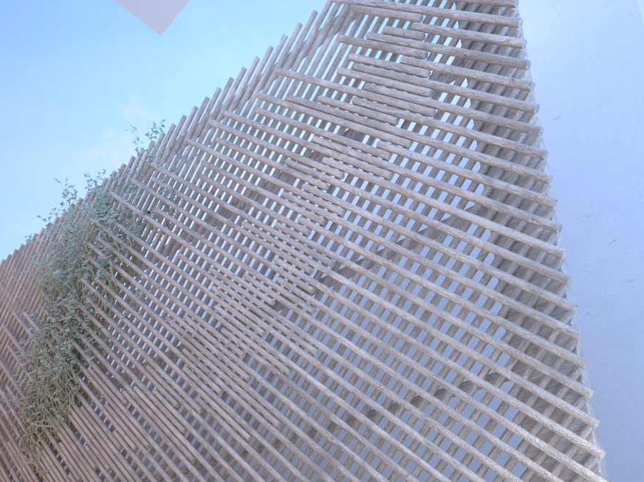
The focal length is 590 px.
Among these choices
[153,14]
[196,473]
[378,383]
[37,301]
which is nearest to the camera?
[378,383]

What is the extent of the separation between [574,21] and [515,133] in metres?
1.63

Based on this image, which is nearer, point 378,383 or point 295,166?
point 378,383

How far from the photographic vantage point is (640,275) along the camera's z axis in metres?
3.14

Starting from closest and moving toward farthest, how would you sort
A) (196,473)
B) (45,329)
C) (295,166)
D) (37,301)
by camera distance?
(196,473), (295,166), (45,329), (37,301)

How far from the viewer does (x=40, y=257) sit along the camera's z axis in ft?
17.3

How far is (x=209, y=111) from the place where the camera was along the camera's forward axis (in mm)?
4455

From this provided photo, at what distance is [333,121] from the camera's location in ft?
11.5

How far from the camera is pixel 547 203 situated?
2.50m

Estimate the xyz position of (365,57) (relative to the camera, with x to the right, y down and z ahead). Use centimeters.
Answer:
(22, -86, 355)

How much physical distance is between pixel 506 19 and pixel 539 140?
598mm

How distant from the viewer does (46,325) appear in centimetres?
472

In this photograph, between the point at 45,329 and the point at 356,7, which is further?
the point at 45,329

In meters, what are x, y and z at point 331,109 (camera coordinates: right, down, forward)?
(0.05, -0.63, 3.55)

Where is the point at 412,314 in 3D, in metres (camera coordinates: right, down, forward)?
(0.40, 0.31, 2.72)

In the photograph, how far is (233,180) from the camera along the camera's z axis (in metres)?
3.87

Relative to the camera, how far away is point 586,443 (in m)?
1.94

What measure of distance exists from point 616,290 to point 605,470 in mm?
1374

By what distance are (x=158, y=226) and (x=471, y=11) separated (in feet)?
7.05

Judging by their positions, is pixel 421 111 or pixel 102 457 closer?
pixel 421 111

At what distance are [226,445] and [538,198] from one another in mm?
1820

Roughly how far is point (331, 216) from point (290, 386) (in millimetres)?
873

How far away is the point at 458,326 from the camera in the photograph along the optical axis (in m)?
2.47
